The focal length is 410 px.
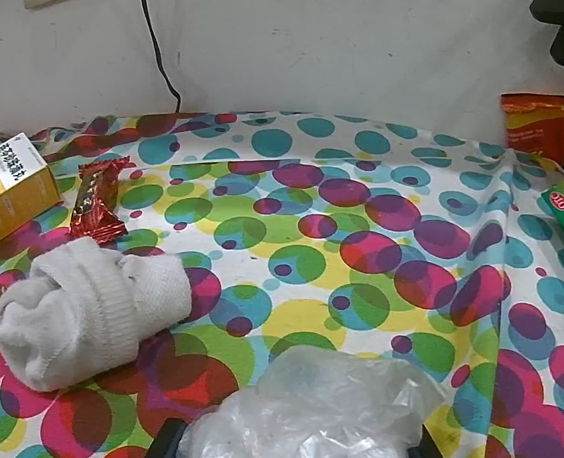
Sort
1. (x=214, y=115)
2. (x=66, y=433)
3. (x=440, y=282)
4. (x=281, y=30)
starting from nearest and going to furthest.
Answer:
(x=66, y=433) → (x=440, y=282) → (x=281, y=30) → (x=214, y=115)

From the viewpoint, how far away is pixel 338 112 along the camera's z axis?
292 millimetres

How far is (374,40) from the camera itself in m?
0.26

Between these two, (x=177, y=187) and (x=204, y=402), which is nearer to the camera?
(x=204, y=402)

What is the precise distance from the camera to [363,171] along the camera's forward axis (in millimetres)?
237

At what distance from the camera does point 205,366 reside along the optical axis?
136 mm

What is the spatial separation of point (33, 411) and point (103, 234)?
91mm

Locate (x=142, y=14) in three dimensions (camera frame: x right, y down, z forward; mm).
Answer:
(-96, -158, 252)

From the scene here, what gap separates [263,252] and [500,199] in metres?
0.12

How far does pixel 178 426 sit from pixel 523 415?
117mm

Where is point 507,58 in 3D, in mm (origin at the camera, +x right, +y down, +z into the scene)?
(156, -133, 247)

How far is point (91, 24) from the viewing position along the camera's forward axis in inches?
10.02

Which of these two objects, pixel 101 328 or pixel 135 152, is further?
pixel 135 152

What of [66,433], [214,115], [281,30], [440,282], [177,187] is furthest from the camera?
[214,115]

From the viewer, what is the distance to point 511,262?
17.9 centimetres

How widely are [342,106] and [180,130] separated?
11.5 centimetres

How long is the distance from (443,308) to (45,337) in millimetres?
148

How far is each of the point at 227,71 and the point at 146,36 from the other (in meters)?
0.07

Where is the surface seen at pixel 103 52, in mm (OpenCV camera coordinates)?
(-131, -140, 269)

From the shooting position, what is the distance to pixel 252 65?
0.907 ft

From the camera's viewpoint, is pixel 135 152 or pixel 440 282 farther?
pixel 135 152

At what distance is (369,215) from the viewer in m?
0.20

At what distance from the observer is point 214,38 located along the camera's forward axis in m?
0.26
